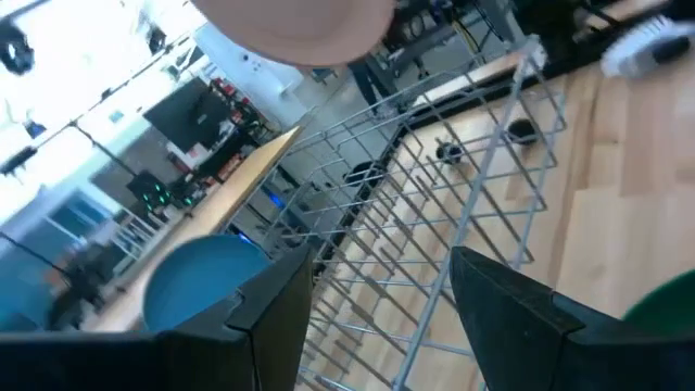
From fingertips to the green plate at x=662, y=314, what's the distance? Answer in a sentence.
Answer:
Distance from the claw tips to the green plate at x=662, y=314 is estimated at 24.9 centimetres.
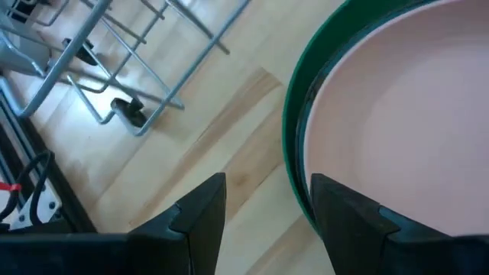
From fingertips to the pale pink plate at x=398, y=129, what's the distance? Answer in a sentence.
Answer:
Distance from the claw tips to the pale pink plate at x=398, y=129 is estimated at 12.3 centimetres.
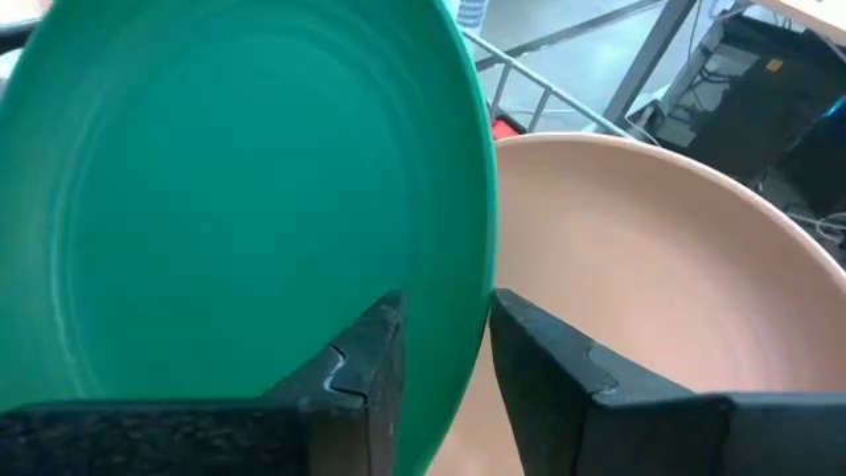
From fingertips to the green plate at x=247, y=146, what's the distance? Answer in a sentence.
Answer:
Distance from the claw tips to the green plate at x=247, y=146 is estimated at 11.1 centimetres.
